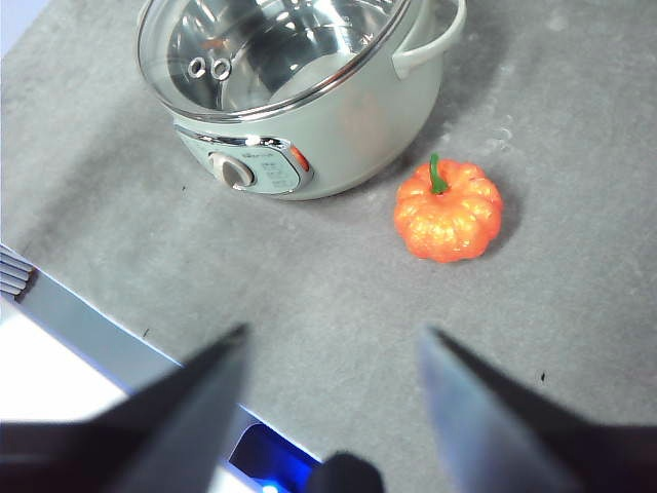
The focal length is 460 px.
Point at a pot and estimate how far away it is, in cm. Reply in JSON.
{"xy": [293, 97], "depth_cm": 31.4}
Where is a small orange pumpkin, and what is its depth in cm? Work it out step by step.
Position in the image: (448, 211)
Opposite edges: (397, 198), (500, 224)
Apparent size = √((500 − 397)² + (224 − 198)²) = 106 px
True size ≈ 8.0 cm
Distance from the camera = focal length × true size ÷ apparent size = 460 × 8.0 ÷ 106 = 34.7 cm
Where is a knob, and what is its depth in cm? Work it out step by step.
Position in the image: (229, 169)
Opposite edges: (210, 158), (250, 183)
Apparent size = √((250 − 210)² + (183 − 158)²) = 47 px
True size ≈ 3.8 cm
Distance from the camera = focal length × true size ÷ apparent size = 460 × 3.8 ÷ 47 = 37.2 cm
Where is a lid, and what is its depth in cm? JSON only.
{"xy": [218, 59], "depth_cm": 46.9}
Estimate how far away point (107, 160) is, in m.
0.56
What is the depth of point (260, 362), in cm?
39.6
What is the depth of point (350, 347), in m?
0.38
